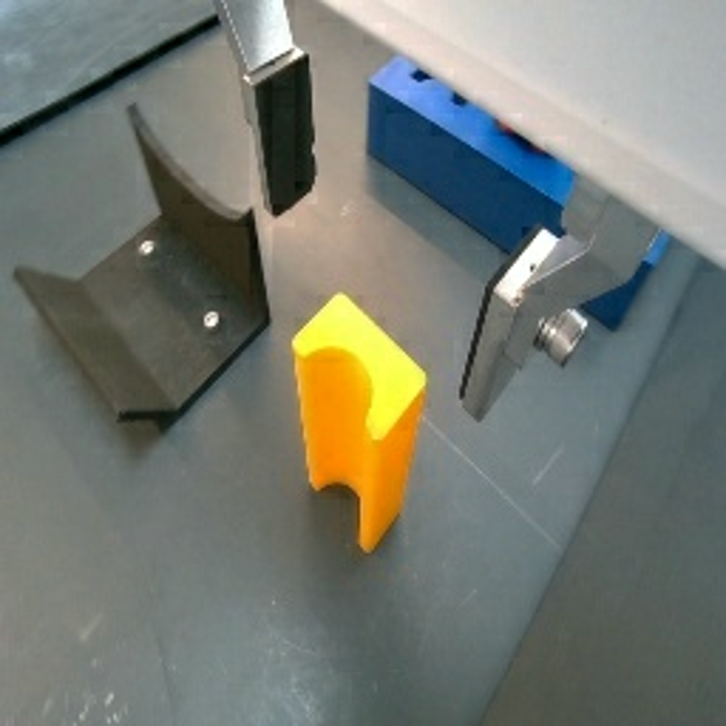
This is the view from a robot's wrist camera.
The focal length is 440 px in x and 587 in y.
Which object, the spot at column 401, row 114 or the spot at column 245, row 560, has more distance to the camera? Reply in plain English.

That would be the spot at column 401, row 114.

hey which is further back, the spot at column 321, row 211 or the dark fixture at column 143, row 287
Reply in plain English.

It would be the spot at column 321, row 211.

Find the depth of the blue board at column 469, row 174. Reply in plain English.

Its depth is about 32.7 centimeters.

Is the spot at column 63, row 517 more remote from the camera than the spot at column 321, row 401?

yes

Is the distance from the camera to the spot at column 611, row 72 greater than the distance to the spot at column 653, row 537?

no

